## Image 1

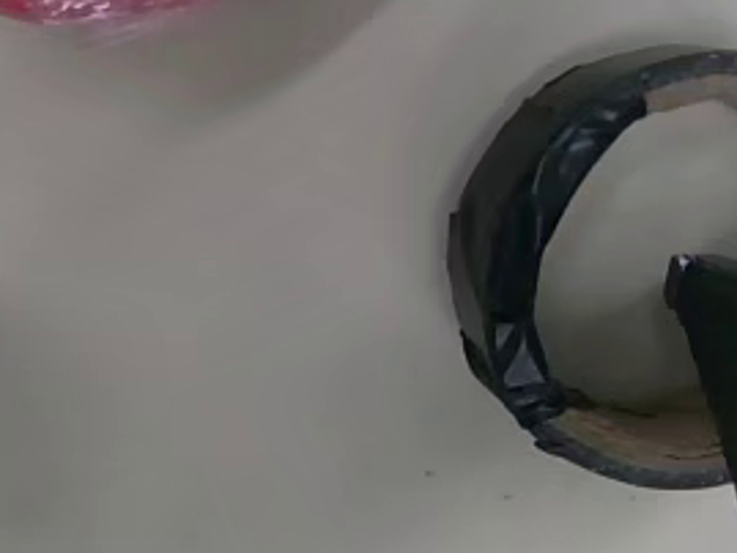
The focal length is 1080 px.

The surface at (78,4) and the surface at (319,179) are 0.033 meters apart.
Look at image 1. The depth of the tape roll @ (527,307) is 0.101 meters.
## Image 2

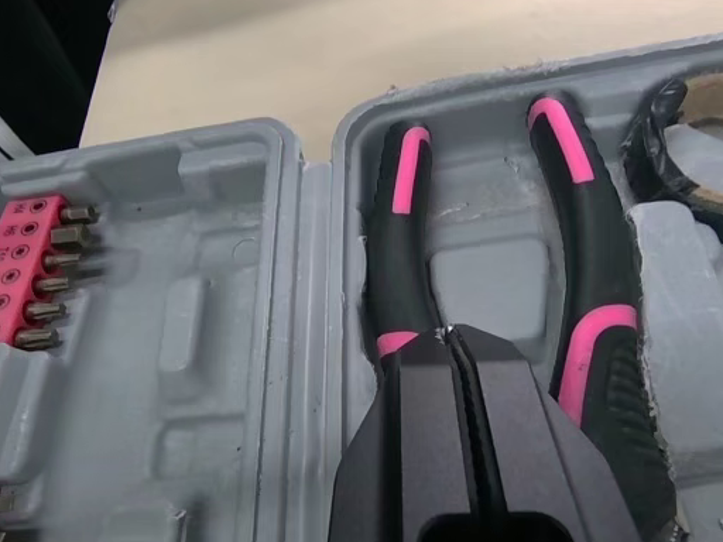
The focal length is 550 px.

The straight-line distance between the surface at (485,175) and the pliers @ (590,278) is 0.053 meters.
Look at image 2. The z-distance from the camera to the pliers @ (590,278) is 0.105 meters.
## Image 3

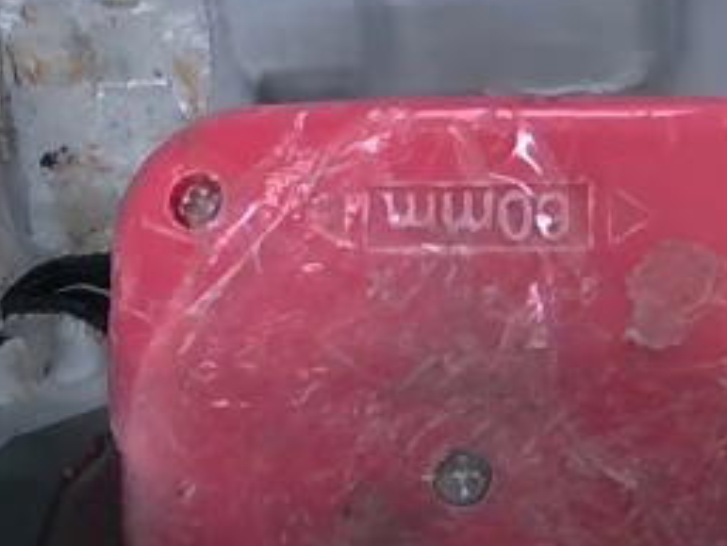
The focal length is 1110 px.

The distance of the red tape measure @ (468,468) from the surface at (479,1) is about 0.061 meters.
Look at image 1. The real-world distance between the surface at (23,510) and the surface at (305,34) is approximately 0.057 meters.
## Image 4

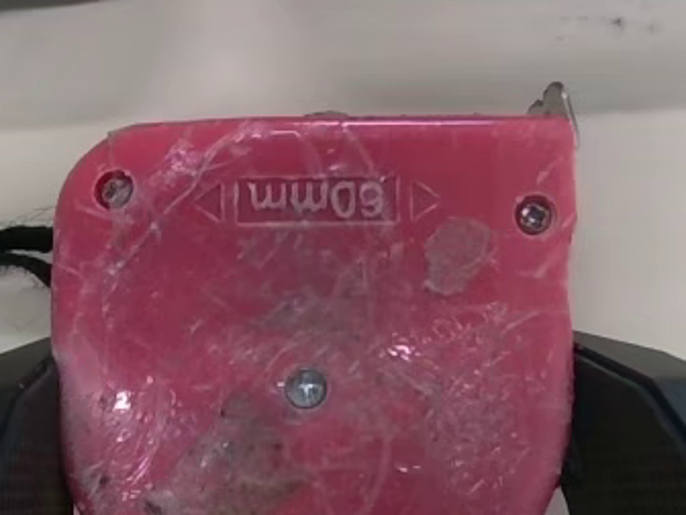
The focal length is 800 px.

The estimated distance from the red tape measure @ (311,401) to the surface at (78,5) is 0.064 meters.
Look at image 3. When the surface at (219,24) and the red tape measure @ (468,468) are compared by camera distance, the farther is the surface at (219,24).
